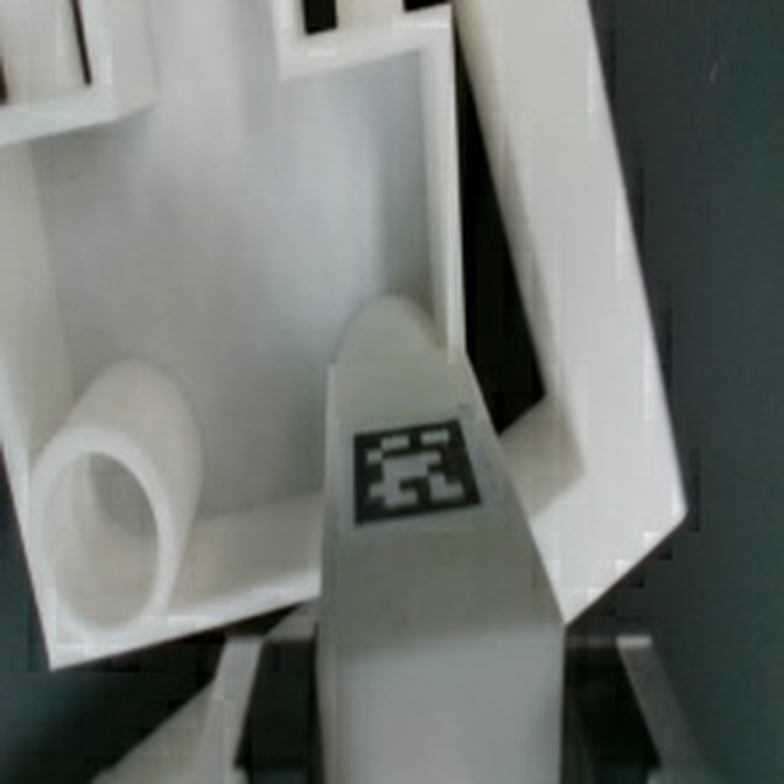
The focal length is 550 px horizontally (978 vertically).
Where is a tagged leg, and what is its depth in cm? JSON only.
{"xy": [418, 474], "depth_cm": 9.4}
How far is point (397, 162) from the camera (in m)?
0.141
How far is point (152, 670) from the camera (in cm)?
16.4
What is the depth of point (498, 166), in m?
0.138
